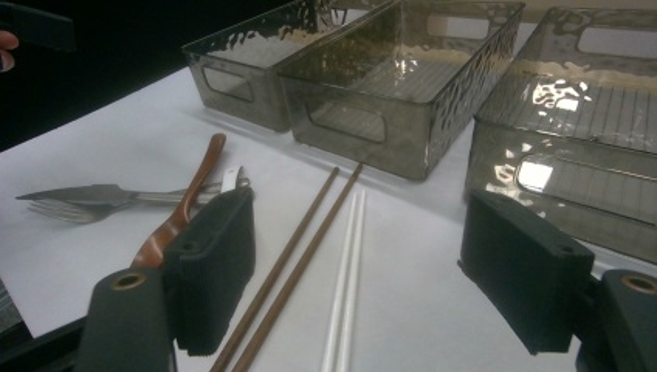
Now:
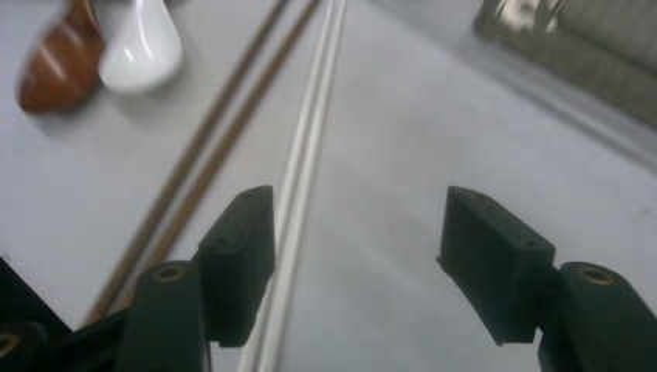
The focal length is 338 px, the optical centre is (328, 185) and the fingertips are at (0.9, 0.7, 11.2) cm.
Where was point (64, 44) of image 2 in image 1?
[166, 235]
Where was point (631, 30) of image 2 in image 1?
[602, 195]
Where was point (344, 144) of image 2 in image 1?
[377, 292]
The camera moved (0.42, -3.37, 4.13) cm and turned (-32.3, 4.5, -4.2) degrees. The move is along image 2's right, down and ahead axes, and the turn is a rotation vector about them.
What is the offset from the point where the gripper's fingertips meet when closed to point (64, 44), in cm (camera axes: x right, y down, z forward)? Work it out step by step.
Match in image 1: (166, 235)
Lens distortion: small
Corrected for the turn = (166, 235) rotated by (32.3, -4.5, 4.2) degrees = (118, 17)
Disparity in x = 118 - 64 = 54 px
Pixels from centre = 118 - 328 = -210 px
Depth = (focal length * move right - pixels from centre * move ahead) / disparity = (338 * 0.42 - (-210) * 4.13) / 54 = (141.96 - (-867.3)) / 54 = 1009.26 / 54 = 18.7 cm
Right of the camera: about -14.8 cm
Down from the camera: about -7.9 cm
From the fingertips = (right, down, depth) - fingertips = (-14.8, -7.9, 18.7) - (0.9, 0.7, 11.2) = (-15.7, -8.6, 7.5) cm
Would closing now pinch that exact spot? no
